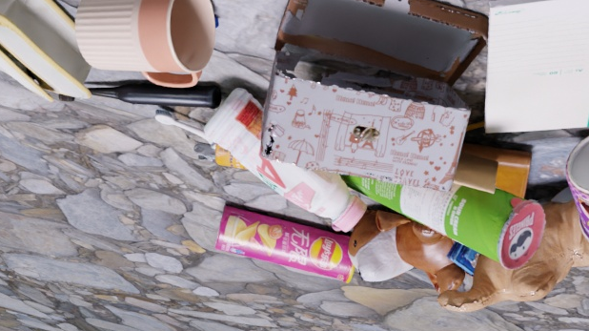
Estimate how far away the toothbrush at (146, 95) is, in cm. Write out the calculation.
Opposite edges: (89, 91), (222, 96)
True size across the line of sight ≈ 15.5 cm
Size in the image = √((222 - 89)² + (96 - 91)²) = 133 px
Focal length ≈ 870 px
Depth = focal length × true size / size in the image = 870 × 15.5 / 133 = 101.4 cm
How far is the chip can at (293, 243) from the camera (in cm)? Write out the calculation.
Opposite edges: (219, 227), (351, 260)
True size across the line of sight ≈ 20.5 cm
Size in the image = √((351 - 219)² + (260 - 227)²) = 136 px
Depth = focal length × true size / size in the image = 870 × 20.5 / 136 = 131.1 cm
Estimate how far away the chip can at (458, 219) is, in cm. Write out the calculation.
Opposite edges: (343, 176), (522, 266)
True size across the line of sight ≈ 21.2 cm
Size in the image = √((522 - 343)² + (266 - 176)²) = 200 px
Depth = focal length × true size / size in the image = 870 × 21.2 / 200 = 92.2 cm
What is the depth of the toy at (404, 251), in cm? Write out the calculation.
Opposite edges: (348, 252), (464, 271)
True size across the line of sight ≈ 15.9 cm
Size in the image = √((464 - 348)² + (271 - 252)²) = 118 px
Depth = focal length × true size / size in the image = 870 × 15.9 / 118 = 117.2 cm
